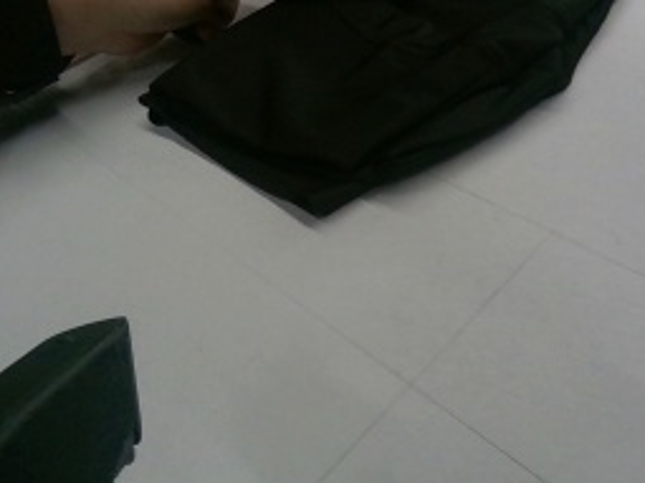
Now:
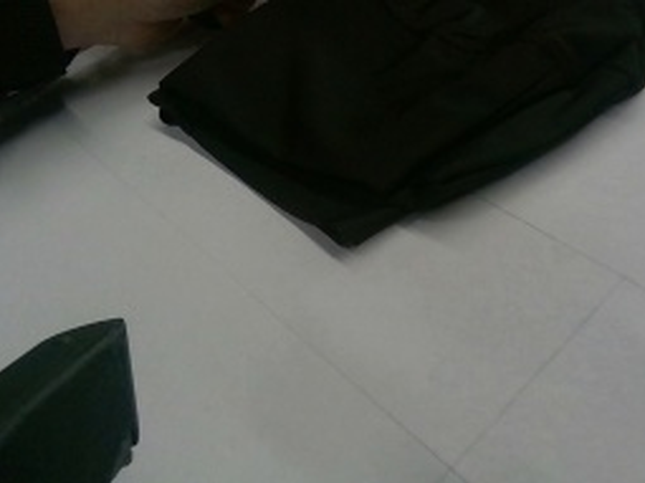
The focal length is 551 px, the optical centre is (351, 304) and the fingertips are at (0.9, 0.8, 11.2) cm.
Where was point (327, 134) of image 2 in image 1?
[298, 124]
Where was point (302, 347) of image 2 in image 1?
[281, 297]
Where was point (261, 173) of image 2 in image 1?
[241, 160]
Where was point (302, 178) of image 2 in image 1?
[277, 162]
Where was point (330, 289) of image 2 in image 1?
[304, 251]
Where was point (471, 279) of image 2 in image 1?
[425, 238]
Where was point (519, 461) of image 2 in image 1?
[468, 375]
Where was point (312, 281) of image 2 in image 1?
[288, 246]
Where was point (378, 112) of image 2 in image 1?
[342, 106]
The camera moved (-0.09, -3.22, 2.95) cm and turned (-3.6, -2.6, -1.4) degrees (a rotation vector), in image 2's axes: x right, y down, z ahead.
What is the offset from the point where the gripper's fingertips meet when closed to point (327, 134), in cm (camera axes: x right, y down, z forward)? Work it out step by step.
In image 1: (298, 124)
Lens distortion: small
Corrected for the turn = (298, 124) rotated by (3.6, 2.6, 1.4) degrees = (327, 85)
Parallax in y = 85 − 134 = -49 px
Pixels from centre = 85 − 304 = -219 px
Depth = (focal length × move down − pixels from centre × move ahead) ÷ parallax = (551 × (-3.22) − (-219) × 2.95) ÷ (-49) = (-1774.22 − (-646.05)) ÷ (-49) = -1128.17 ÷ (-49) = 23.0 cm
Right of the camera = (x − centre x) × depth ÷ focal length = (327 − 351) × 23.0 ÷ 551 = -1.0 cm
Down from the camera = (y − centre y) × depth ÷ focal length = (134 − 304) × 23.0 ÷ 551 = -7.1 cm
From the fingertips = (right, down, depth) − fingertips = (-1.0, -7.1, 23.0) − (0.9, 0.8, 11.2) = (-1.9, -7.9, 11.8) cm
Between the fingers? no
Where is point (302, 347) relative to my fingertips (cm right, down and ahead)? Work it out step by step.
In image 1: (281, 297)
Lens distortion: small
Corrected for the turn = (281, 297) rotated by (3.6, 2.6, 1.4) degrees = (307, 261)
Parallax in y = 261 − 347 = -86 px
Pixels from centre = 261 − 304 = -43 px
Depth = (focal length × move down − pixels from centre × move ahead) ÷ parallax = (551 × (-3.22) − (-43) × 2.95) ÷ (-86) = (-1774.22 − (-126.85)) ÷ (-86) = -1647.37 ÷ (-86) = 19.2 cm
Right of the camera = (x − centre x) × depth ÷ focal length = (302 − 351) × 19.2 ÷ 551 = -1.7 cm
Down from the camera = (y − centre y) × depth ÷ focal length = (347 − 304) × 19.2 ÷ 551 = 1.5 cm
From the fingertips = (right, down, depth) − fingertips = (-1.7, 1.5, 19.2) − (0.9, 0.8, 11.2) = (-2.6, 0.7, 8.0) cm
Between the fingers? no
